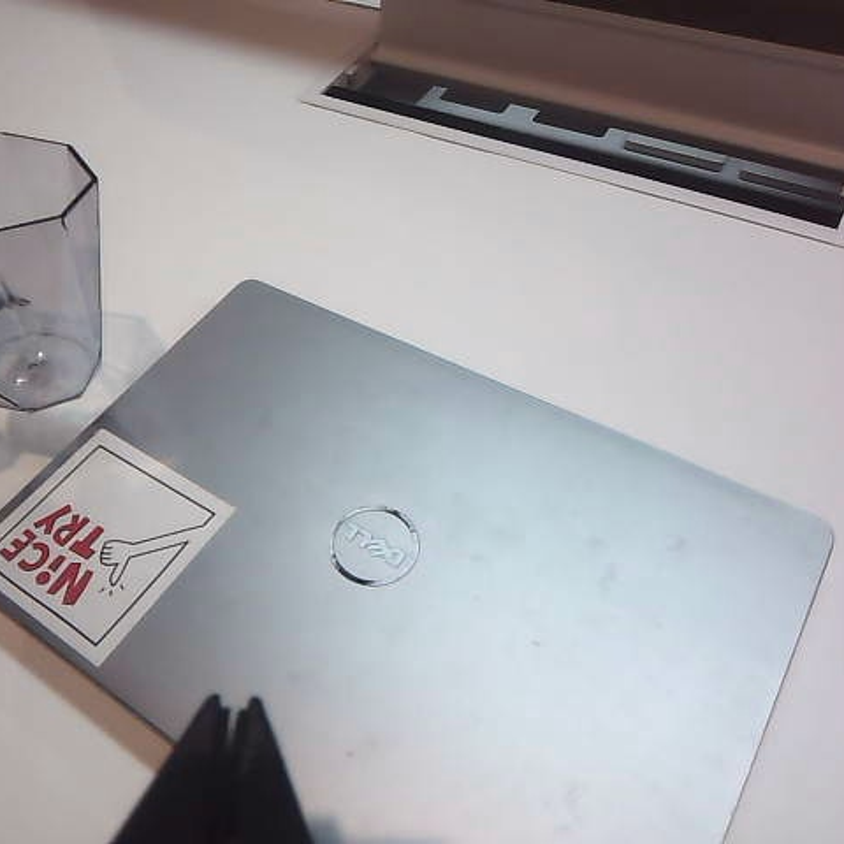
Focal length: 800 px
**Question:** What's the grasp width for the white sticker?
**Answer:** 3.5 inches

**Question:** what depth is the laptop at
**Answer:** 12.9 inches

**Question:** Work out how far the white sticker is from the camera's viewpoint.
**Answer:** 14.4 inches

